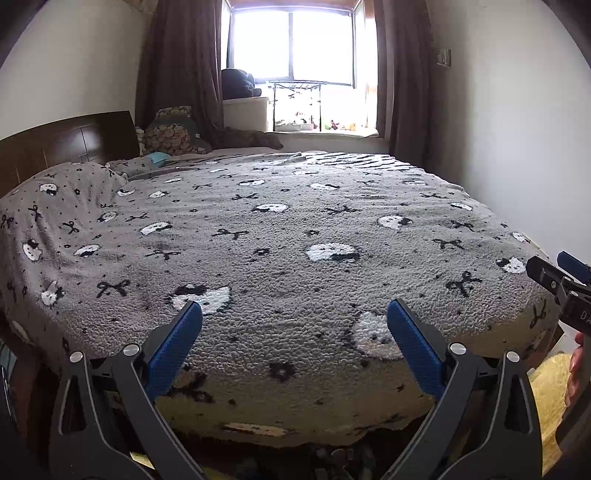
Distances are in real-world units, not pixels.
The segment joining the point at <440, 355> and the point at <314, 255> has a length of 33 centimeters.
A straight line from the point at <483, 180> to the point at <461, 162> would be 28 centimeters long.
The point at <228, 325> sits 26 centimeters from the camera.
Subtracting the depth of the point at <314, 255> from that of the point at <461, 162> gives 100 centimeters.
